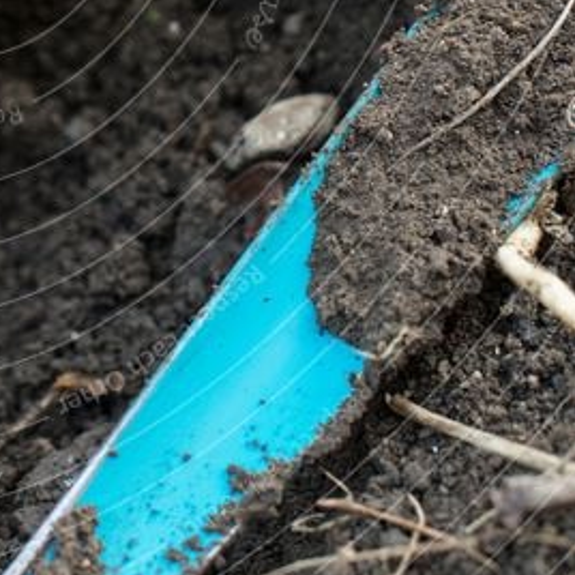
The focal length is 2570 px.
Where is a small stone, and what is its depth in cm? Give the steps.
Position in the image: (284, 129)
Edge pixels: (224, 159), (337, 101)
Apparent span = √((337 - 224)² + (159 - 101)²) = 127 px
Real span ≈ 2.7 cm
Distance = focal length × real span / apparent span = 2570 × 2.7 / 127 = 54.6 cm
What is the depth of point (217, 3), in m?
0.585
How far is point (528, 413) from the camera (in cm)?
47.1
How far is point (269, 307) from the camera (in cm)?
49.7
